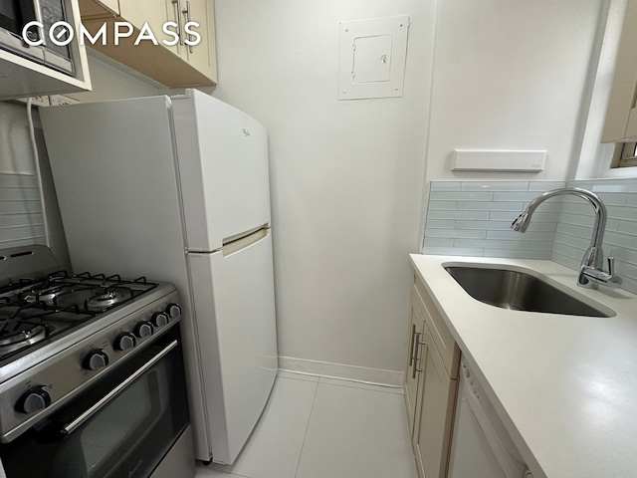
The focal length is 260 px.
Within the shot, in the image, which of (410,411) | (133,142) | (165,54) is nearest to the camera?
(133,142)

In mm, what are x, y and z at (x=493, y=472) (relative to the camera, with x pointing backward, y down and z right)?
(-533, 483, 362)

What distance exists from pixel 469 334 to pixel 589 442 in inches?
11.1

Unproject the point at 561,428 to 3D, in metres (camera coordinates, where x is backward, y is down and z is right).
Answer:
(-0.41, 0.30, 0.38)

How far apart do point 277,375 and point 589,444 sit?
1.72 meters

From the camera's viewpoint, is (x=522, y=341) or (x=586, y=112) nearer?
(x=522, y=341)

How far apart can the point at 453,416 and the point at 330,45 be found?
5.81ft

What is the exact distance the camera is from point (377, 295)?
1641mm

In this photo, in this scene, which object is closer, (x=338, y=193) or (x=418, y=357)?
(x=418, y=357)

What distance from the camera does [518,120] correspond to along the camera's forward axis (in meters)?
1.28

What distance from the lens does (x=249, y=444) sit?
52.4 inches

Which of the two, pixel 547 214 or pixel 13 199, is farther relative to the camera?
pixel 547 214

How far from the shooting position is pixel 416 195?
4.91 feet

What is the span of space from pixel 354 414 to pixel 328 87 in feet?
6.25

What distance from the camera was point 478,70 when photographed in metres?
1.27

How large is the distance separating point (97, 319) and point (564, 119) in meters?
2.03

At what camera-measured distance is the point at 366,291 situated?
5.40 ft

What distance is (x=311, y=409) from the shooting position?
5.07ft

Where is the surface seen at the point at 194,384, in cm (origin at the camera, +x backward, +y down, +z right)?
(-108, 61, -52)

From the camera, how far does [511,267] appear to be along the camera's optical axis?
128cm

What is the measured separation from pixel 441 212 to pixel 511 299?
0.55 meters

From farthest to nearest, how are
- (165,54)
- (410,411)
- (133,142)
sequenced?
(410,411)
(165,54)
(133,142)

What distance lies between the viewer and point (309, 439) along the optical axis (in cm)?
136
